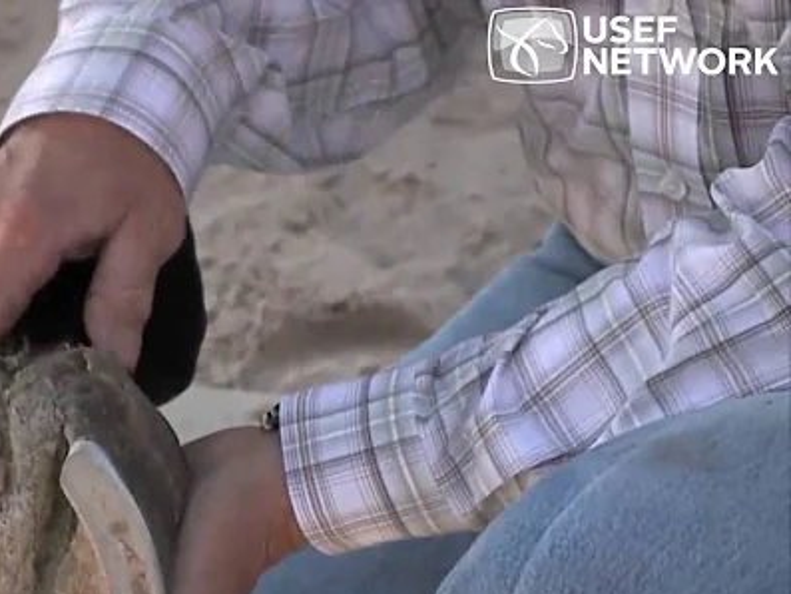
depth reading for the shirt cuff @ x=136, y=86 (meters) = 1.4
